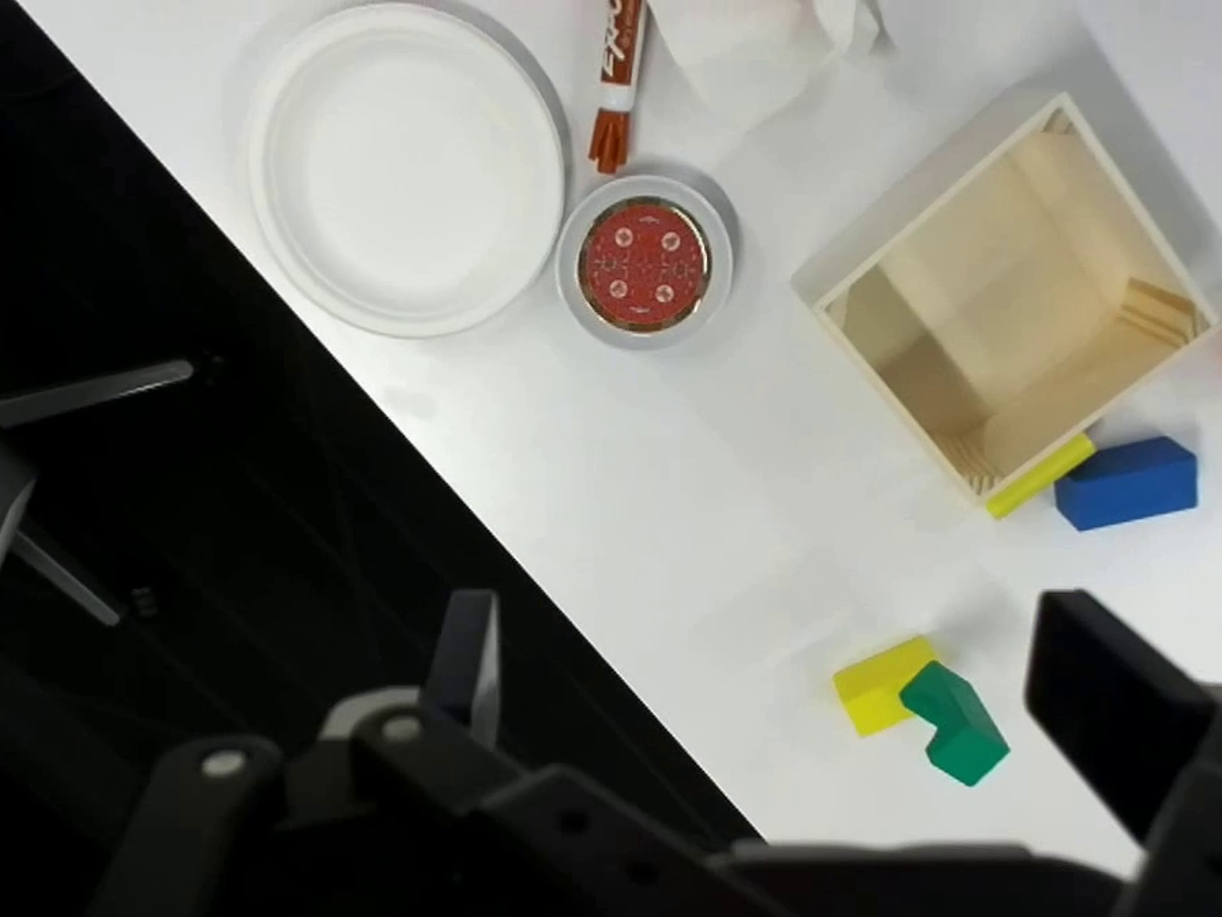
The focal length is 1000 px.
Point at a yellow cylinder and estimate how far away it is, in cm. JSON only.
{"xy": [1042, 476], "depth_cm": 51.2}
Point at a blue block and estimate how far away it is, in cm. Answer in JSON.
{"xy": [1125, 483], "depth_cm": 50.8}
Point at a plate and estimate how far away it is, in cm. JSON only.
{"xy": [409, 169], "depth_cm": 48.1}
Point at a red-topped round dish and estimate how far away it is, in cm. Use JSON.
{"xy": [647, 263], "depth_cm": 49.4}
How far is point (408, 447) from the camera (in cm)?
131.8
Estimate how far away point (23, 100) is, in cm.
117.2
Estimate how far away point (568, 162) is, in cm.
47.8
